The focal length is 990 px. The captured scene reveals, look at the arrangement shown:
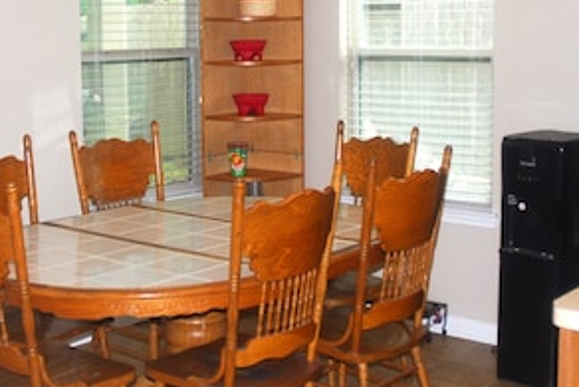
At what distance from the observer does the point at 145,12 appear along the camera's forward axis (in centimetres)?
492

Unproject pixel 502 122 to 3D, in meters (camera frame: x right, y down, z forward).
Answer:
(0.98, -0.33, 4.62)

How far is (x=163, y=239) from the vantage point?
133 inches

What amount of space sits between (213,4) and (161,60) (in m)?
0.39

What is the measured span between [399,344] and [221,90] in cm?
230

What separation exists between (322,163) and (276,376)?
8.20 ft

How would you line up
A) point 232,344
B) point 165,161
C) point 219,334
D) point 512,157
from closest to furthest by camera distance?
point 232,344, point 219,334, point 512,157, point 165,161

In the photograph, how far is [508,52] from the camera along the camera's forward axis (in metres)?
4.54

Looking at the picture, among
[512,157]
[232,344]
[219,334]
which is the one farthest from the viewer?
[512,157]

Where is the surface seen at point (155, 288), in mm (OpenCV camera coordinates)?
(-368, 259, 2753)

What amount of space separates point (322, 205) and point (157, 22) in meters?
2.48

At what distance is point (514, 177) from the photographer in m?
4.11

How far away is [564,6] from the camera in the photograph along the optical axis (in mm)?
4341

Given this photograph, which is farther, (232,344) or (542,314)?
(542,314)

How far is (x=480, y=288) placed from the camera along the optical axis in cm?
480

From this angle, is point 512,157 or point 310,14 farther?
point 310,14

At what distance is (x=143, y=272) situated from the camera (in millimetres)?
2921

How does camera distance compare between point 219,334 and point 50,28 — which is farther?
point 50,28

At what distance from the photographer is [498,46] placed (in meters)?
4.57

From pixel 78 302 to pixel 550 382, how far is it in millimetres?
2155

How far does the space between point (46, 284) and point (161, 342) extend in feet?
4.65

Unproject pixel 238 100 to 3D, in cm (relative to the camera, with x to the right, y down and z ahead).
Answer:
(-26, -48, 506)

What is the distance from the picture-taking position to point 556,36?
14.4 ft
